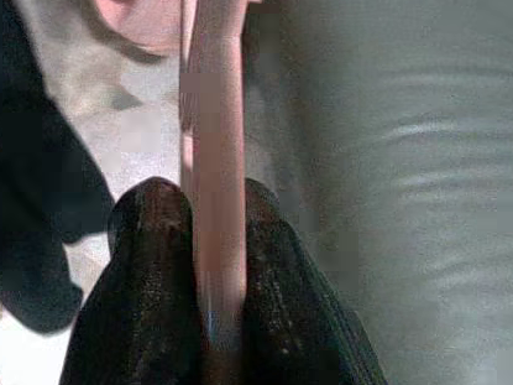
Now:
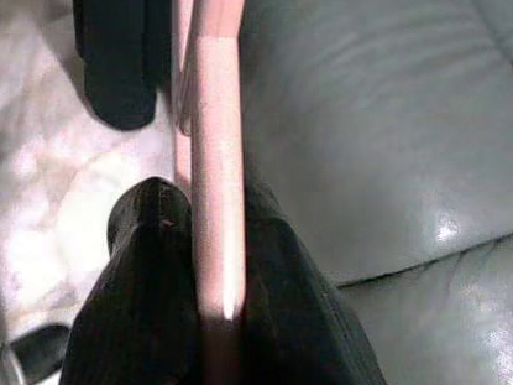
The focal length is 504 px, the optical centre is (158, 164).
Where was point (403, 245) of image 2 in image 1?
out of view
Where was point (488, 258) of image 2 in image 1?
out of view
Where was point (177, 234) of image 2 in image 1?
on the gripper
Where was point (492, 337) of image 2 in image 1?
out of view
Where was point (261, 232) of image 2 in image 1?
on the gripper
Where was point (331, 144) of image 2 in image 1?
out of view
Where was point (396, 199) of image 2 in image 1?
out of view
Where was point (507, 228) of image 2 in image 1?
out of view
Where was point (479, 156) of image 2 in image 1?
out of view
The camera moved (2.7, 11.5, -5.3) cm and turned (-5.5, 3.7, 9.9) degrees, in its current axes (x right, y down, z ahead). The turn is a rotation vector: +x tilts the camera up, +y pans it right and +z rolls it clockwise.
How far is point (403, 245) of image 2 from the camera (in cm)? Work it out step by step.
Same point in image 1: out of view, so can't triangulate
Depth by eye ≈ 39.6 cm
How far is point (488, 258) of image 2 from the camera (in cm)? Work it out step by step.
Same point in image 1: out of view, so can't triangulate
Depth by eye ≈ 37.8 cm
